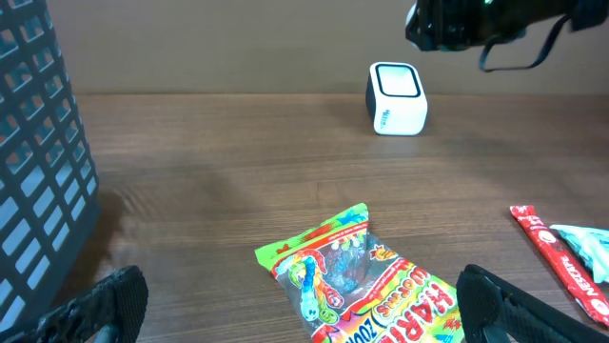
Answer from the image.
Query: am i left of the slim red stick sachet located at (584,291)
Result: yes
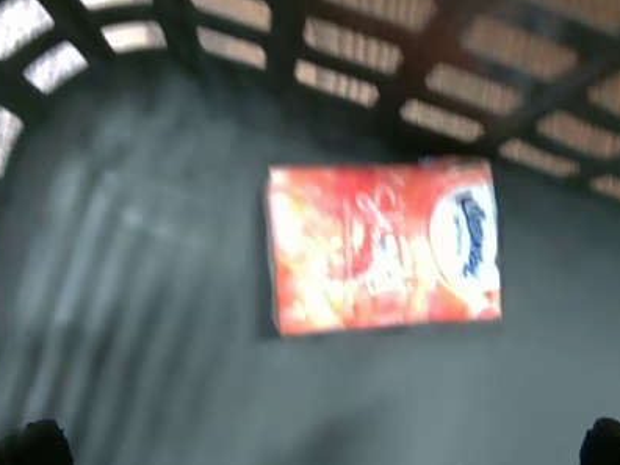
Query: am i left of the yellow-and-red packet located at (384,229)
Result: yes
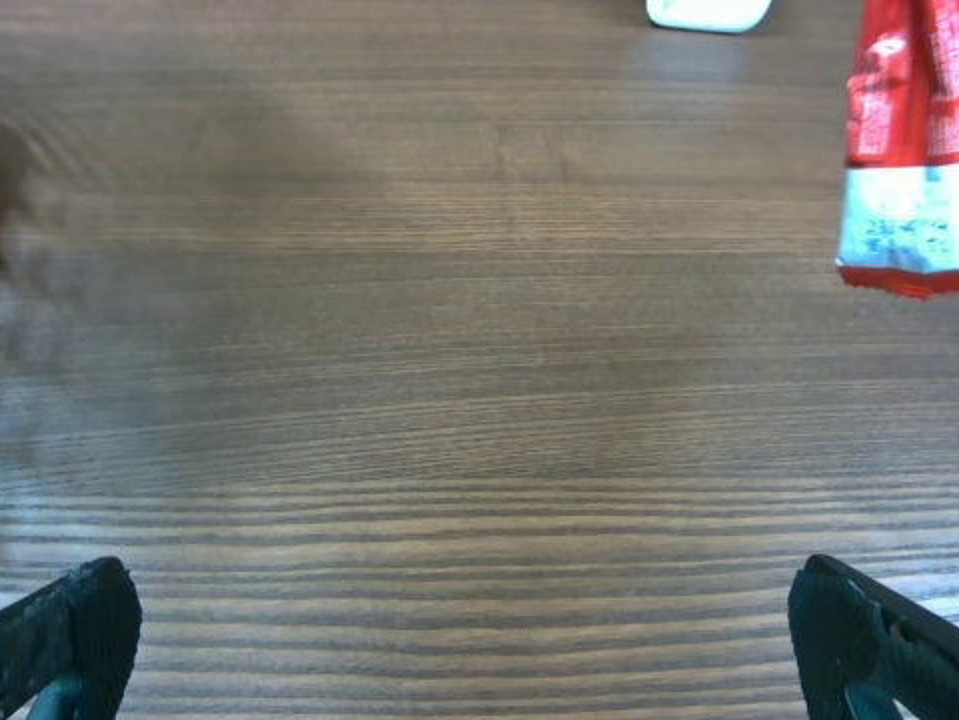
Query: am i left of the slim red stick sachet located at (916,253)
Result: yes
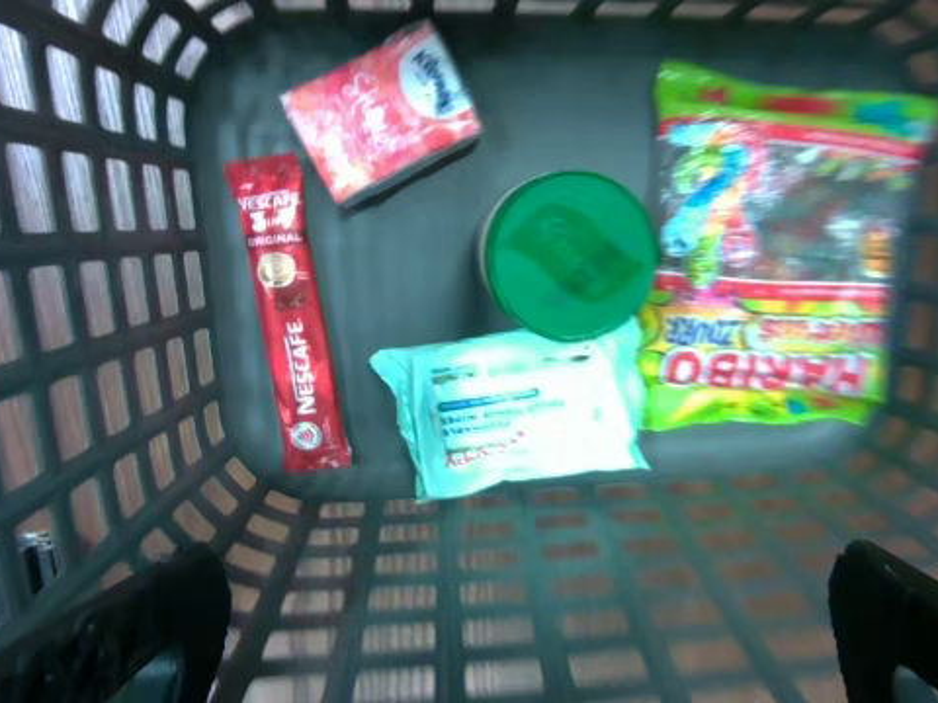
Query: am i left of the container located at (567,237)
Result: yes
